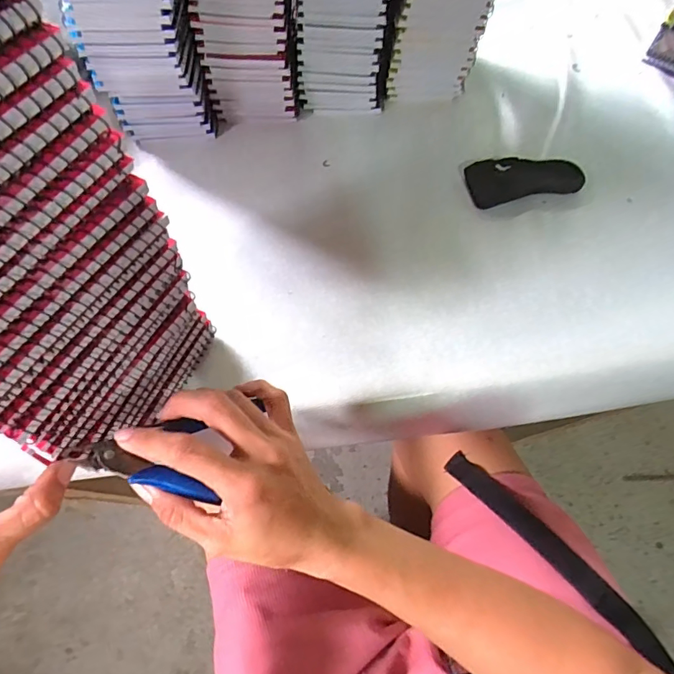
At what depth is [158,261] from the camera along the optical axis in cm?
25.7

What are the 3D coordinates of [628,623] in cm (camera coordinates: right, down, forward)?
(24.1, 23.7, 38.0)

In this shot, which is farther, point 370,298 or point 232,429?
point 370,298

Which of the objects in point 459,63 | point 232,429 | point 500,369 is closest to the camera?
point 232,429

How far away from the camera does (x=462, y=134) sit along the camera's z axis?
1.710 ft

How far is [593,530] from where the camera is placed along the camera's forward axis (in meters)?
1.070

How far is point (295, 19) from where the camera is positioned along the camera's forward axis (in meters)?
0.447

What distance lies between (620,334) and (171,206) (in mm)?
425

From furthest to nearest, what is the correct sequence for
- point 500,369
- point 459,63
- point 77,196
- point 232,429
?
point 459,63
point 500,369
point 232,429
point 77,196

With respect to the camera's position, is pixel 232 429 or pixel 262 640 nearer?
pixel 232 429

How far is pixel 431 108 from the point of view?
21.50 inches

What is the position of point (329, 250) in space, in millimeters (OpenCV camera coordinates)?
(-7, -83, 439)

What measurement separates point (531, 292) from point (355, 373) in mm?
181

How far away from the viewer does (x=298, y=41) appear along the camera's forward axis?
46.6cm

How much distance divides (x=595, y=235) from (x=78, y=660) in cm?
114.6

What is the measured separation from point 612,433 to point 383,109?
1.030 meters

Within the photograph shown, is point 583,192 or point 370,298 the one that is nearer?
point 370,298

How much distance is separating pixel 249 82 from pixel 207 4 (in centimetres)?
7.4

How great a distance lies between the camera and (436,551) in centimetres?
28.6

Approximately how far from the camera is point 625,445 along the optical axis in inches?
45.28

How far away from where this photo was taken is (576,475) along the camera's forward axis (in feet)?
3.622

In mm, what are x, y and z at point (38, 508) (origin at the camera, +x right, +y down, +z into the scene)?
(-151, 87, 233)

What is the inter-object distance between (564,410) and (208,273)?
0.340 metres
